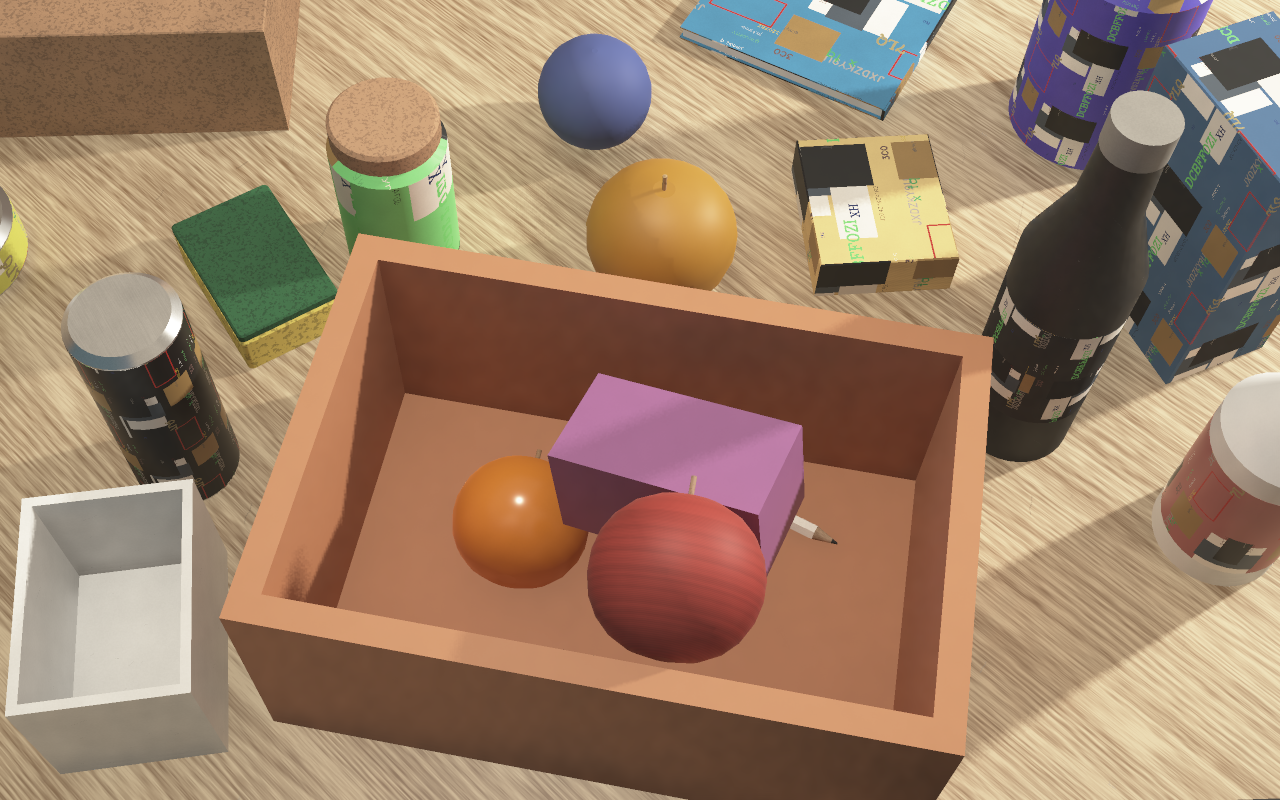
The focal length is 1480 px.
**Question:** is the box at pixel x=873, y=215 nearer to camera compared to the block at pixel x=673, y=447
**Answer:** no

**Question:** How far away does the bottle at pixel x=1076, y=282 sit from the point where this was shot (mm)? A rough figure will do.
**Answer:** 660 mm

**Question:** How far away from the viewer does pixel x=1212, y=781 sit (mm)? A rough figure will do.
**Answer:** 695 mm

